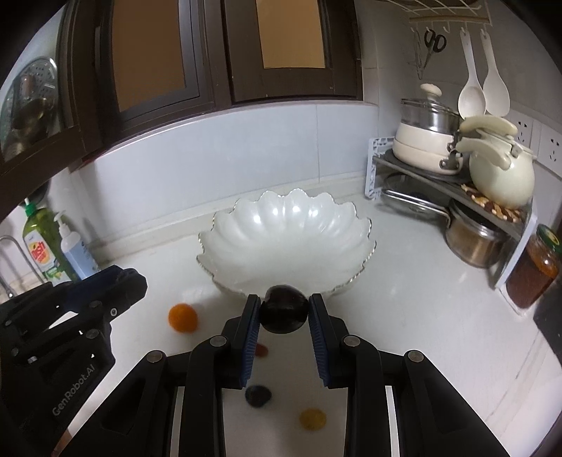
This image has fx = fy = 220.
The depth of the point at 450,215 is 35.6 cm.
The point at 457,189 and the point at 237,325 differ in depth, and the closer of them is the point at 237,325.
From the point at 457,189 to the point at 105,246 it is 79.3 cm.
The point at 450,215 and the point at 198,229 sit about 56.2 cm from each other.
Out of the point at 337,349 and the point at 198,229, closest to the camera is the point at 337,349.
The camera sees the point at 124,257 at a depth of 43.5 cm.
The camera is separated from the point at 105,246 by 40.9 cm.
